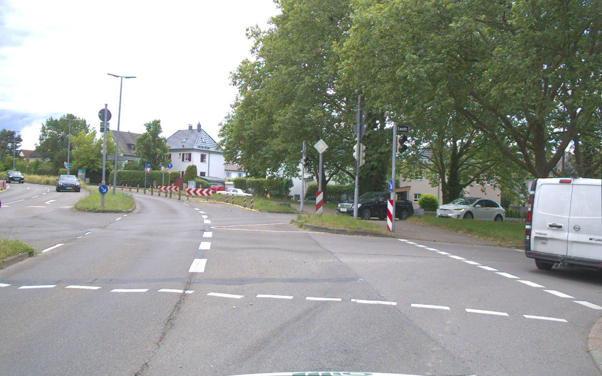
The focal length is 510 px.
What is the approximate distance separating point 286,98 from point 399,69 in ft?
68.7

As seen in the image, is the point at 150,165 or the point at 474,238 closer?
the point at 474,238

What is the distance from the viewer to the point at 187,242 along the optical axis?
42.7 ft

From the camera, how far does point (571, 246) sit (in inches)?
385

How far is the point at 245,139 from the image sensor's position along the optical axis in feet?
149

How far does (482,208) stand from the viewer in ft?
98.4

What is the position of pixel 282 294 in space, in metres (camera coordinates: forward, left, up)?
(7.06, 0.33, -1.45)

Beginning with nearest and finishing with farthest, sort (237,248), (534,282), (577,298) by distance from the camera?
(577,298), (534,282), (237,248)

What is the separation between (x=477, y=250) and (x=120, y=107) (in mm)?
28743

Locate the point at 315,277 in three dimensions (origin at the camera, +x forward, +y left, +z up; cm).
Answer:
(832, -15, -145)

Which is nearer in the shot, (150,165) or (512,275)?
(512,275)

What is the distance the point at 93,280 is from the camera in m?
7.77

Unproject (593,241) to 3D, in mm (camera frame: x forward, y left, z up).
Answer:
(9496, -5399, -1014)

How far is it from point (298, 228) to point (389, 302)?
10792 millimetres

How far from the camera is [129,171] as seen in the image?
7975 cm

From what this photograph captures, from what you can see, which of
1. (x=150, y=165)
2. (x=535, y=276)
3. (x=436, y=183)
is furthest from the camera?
(x=150, y=165)

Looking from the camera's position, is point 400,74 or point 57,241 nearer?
point 57,241

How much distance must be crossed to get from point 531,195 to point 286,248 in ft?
18.0

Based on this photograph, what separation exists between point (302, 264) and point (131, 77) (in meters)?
29.6

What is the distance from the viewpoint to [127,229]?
52.7ft

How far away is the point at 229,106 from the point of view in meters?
53.3

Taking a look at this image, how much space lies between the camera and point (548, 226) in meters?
10.1

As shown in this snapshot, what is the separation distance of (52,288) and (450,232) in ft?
46.4
